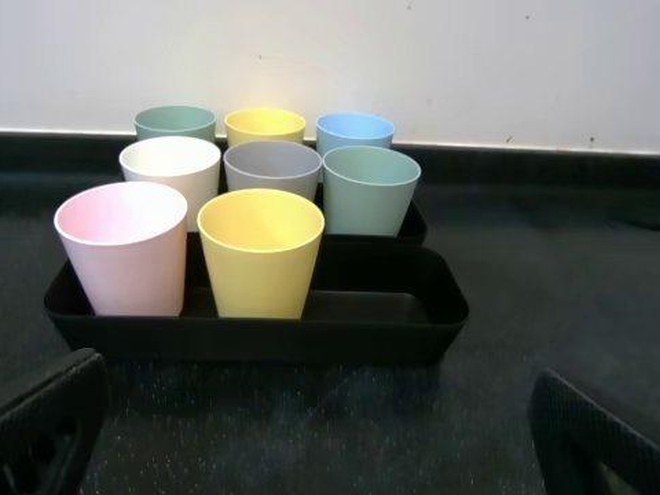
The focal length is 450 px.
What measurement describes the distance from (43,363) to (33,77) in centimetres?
31.3

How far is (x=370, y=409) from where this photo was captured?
266 millimetres

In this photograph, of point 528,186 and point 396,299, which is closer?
point 396,299

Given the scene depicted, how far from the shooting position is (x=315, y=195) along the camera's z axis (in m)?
0.367

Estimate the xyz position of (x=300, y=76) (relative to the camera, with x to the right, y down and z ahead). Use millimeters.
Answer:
(-30, -173, 450)

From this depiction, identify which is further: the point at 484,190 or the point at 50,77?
the point at 484,190

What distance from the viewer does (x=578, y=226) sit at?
0.486 m

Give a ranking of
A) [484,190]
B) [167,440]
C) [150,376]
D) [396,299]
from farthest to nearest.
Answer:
[484,190] → [396,299] → [150,376] → [167,440]

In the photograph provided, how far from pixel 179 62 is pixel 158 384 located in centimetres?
31.6

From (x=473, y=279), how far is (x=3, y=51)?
19.26 inches

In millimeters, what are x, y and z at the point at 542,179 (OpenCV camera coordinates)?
(247, -79, 540)

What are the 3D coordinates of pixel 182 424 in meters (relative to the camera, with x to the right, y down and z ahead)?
(-0.083, 0.099, 0.242)

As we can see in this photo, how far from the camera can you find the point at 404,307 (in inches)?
13.56

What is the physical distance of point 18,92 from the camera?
428mm

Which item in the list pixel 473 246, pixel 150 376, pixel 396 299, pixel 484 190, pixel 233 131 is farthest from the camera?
pixel 484 190

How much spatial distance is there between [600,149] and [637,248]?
0.143 meters

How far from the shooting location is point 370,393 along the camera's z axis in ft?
0.902

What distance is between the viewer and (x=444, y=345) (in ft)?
0.936

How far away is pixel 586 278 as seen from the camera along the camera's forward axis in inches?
16.04

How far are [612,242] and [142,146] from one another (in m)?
0.453

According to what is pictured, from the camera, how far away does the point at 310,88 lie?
1.502 feet

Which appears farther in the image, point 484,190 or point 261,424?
point 484,190

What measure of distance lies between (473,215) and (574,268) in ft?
0.357
